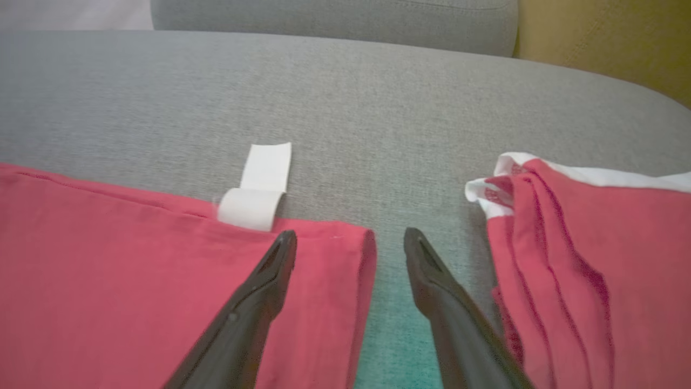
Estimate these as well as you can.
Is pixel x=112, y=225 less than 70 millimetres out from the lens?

no

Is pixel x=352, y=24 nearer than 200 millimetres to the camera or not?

no

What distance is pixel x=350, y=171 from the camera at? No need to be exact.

155 millimetres

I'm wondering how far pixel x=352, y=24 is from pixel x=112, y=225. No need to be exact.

365 millimetres

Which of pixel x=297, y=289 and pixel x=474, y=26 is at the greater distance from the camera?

pixel x=474, y=26

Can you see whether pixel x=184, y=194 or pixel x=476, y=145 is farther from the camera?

pixel x=476, y=145

